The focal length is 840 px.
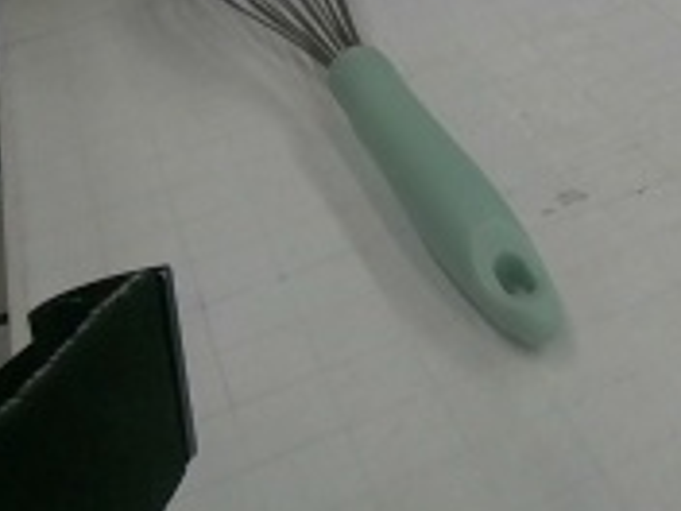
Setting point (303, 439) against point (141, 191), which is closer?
point (303, 439)

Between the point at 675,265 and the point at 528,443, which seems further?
the point at 675,265

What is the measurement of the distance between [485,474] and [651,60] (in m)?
0.180

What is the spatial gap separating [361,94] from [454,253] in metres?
0.072

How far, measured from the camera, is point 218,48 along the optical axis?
14.00 inches

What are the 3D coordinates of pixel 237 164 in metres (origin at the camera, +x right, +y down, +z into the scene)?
(-0.033, -0.031, 0.295)

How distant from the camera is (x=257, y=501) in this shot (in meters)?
0.197

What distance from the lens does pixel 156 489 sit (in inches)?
3.12

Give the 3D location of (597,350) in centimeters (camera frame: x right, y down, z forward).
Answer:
(6.5, 2.4, 20.6)

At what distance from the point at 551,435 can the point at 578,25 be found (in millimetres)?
190

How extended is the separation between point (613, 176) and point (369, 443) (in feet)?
0.379

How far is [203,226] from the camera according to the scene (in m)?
0.274

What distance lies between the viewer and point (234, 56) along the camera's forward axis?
0.350 meters

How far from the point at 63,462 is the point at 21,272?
0.729 feet

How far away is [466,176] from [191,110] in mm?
131

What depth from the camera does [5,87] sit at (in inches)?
14.30

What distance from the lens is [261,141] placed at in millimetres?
302

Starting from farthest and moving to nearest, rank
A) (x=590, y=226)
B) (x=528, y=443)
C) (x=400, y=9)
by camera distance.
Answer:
(x=400, y=9), (x=590, y=226), (x=528, y=443)

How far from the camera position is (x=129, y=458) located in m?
0.074

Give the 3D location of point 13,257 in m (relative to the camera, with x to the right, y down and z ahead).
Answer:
(-0.098, 0.001, 0.281)

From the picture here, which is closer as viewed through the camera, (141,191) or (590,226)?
(590,226)

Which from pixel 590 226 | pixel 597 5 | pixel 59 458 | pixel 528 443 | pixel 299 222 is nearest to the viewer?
pixel 59 458

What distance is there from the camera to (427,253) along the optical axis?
0.243 meters
